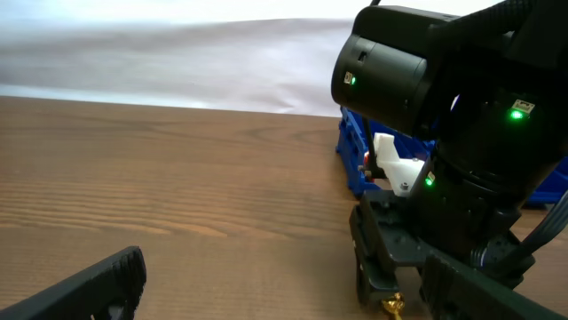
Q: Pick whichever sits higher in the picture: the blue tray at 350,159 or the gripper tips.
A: the blue tray at 350,159
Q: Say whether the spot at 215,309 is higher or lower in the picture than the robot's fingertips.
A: lower
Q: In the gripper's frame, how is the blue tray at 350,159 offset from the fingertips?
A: 8.4 centimetres to the right, 10.8 centimetres down, 30.4 centimetres forward
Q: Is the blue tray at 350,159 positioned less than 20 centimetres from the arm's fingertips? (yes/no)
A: no
